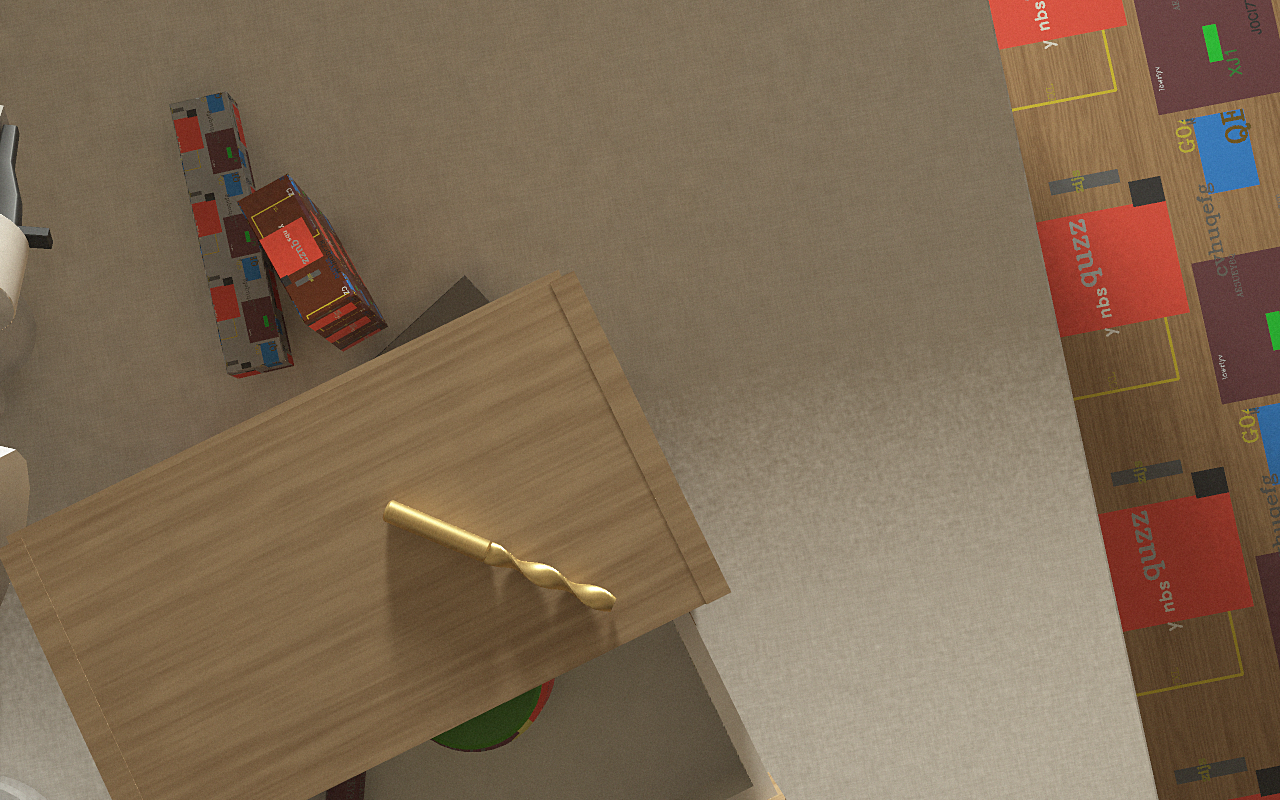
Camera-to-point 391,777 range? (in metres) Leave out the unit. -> 1.00
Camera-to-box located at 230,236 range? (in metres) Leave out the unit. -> 1.53
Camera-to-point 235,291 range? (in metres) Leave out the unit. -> 1.52
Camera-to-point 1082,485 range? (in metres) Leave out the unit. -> 1.56
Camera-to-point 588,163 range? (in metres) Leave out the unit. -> 1.57
